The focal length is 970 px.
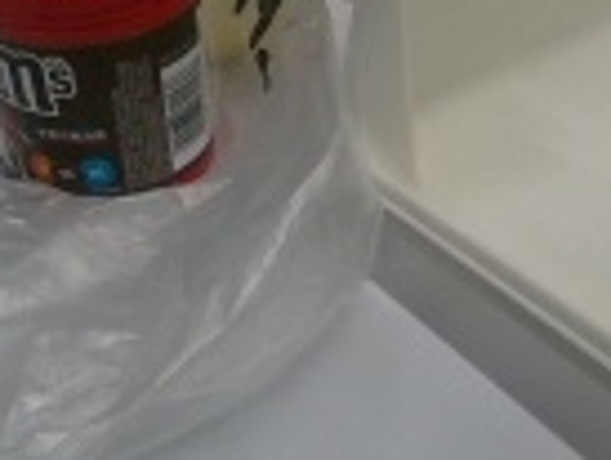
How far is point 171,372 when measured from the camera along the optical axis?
0.615ft

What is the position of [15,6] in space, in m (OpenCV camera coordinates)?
(-0.074, -0.057, 0.243)

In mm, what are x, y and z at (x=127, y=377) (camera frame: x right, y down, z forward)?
(-36, 29, 193)

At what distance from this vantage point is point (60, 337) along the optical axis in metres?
0.21

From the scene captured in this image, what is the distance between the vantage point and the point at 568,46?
1.136 feet

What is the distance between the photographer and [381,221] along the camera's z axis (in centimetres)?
25.5

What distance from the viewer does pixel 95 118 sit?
262mm

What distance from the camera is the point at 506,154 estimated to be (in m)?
0.30

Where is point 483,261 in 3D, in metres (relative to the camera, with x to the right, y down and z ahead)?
(0.041, 0.007, 0.231)

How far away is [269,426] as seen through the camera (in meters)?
0.23

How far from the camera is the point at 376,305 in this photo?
25.7 centimetres

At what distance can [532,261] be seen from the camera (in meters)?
0.27

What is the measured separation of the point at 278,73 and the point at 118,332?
10.5 centimetres
